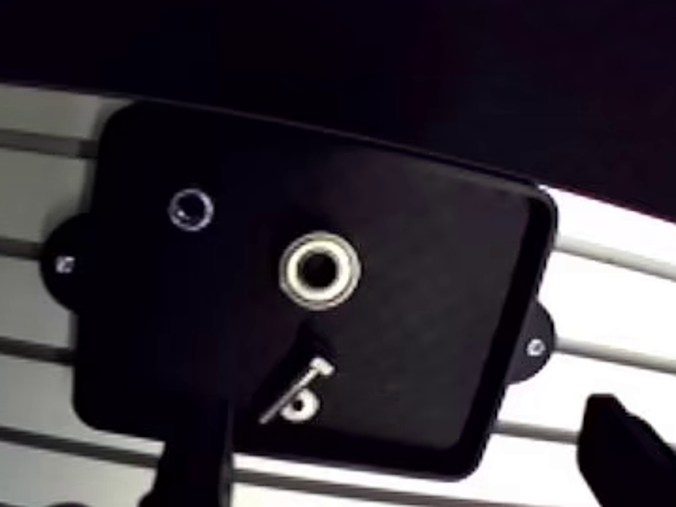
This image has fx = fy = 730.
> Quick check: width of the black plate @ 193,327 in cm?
15.2
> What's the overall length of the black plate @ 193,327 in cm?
21.9
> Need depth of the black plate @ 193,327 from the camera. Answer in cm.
32.7
